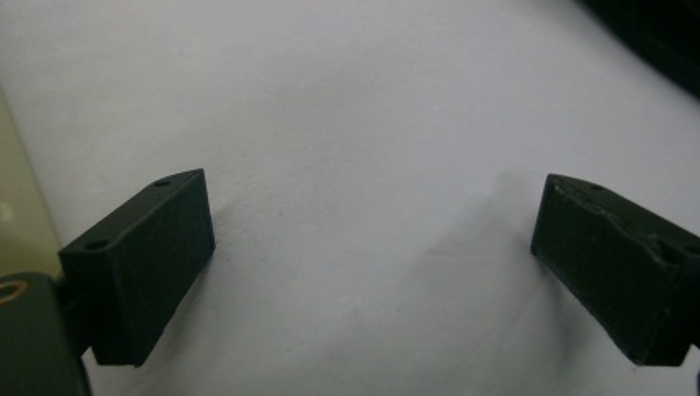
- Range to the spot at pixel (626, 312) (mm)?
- 64 millimetres
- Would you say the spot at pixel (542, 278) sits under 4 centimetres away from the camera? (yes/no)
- No
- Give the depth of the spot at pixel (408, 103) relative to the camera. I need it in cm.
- 12.0 centimetres
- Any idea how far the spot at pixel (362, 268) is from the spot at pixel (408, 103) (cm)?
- 5.8 centimetres
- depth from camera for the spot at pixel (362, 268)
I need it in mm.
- 96 millimetres
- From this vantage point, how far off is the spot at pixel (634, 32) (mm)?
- 139 millimetres
